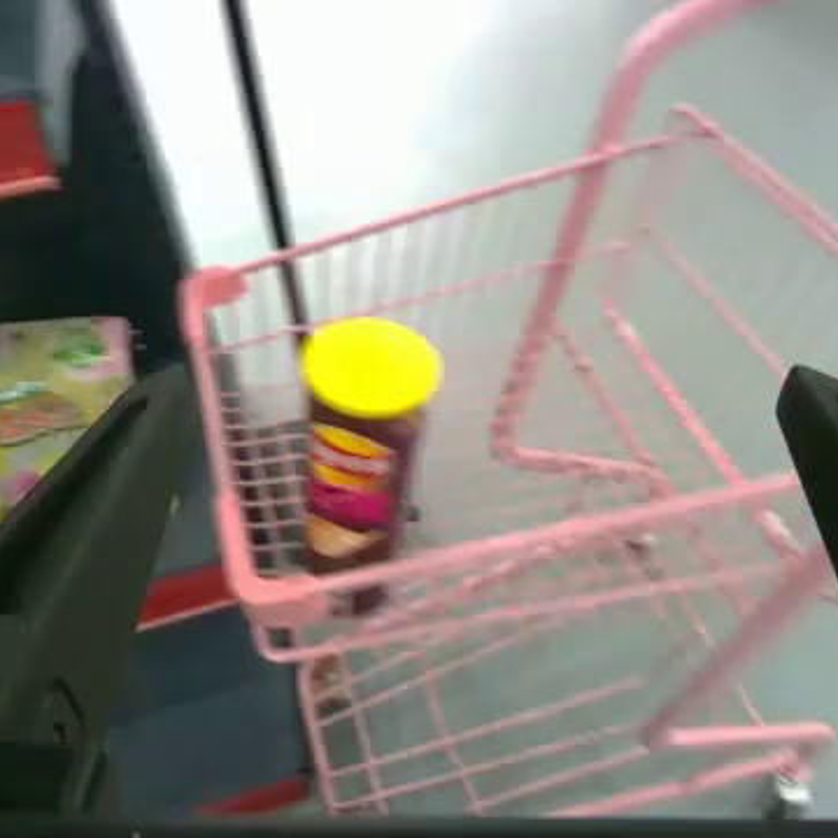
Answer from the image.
Which is the closer of the two, the yellow lid or the pink cart?
The yellow lid.
is the yellow lid thinner than 6.5 inches across
Return a boolean.
True
What's the 3D distance the pink cart at (536, 690) to the yellow lid at (371, 364)? Roughly is fine. Say it as you would aloud.
Thirty-three inches.
